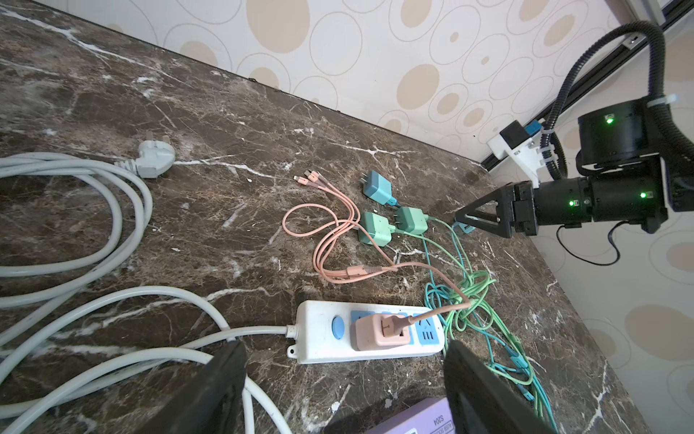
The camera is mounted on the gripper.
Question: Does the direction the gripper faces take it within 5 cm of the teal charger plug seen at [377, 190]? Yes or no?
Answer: no

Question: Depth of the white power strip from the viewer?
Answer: 23.4 cm

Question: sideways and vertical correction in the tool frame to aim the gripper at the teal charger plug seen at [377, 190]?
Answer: right: 6.1 cm, down: 5.9 cm

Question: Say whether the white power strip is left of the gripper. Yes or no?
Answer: yes

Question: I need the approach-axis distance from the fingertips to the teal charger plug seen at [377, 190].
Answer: 32.1 cm

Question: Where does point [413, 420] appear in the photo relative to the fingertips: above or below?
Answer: below

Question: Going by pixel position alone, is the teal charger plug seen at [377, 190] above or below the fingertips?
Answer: above

